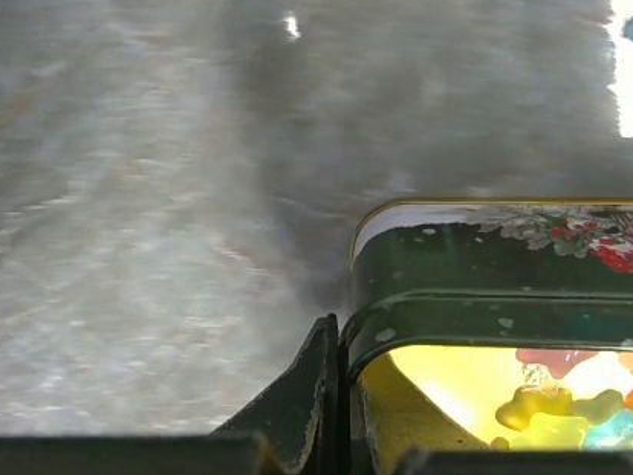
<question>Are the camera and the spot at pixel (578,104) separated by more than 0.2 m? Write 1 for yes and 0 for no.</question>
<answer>0</answer>
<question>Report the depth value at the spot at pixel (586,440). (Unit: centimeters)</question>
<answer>Approx. 14.2 cm.</answer>
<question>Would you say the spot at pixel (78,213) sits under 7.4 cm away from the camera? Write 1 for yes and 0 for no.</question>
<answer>0</answer>
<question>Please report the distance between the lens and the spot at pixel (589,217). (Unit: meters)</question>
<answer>Approx. 0.133 m.</answer>
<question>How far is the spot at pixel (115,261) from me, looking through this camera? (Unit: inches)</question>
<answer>Approx. 6.3 in.</answer>
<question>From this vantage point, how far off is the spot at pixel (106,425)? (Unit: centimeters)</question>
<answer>Approx. 18.6 cm.</answer>
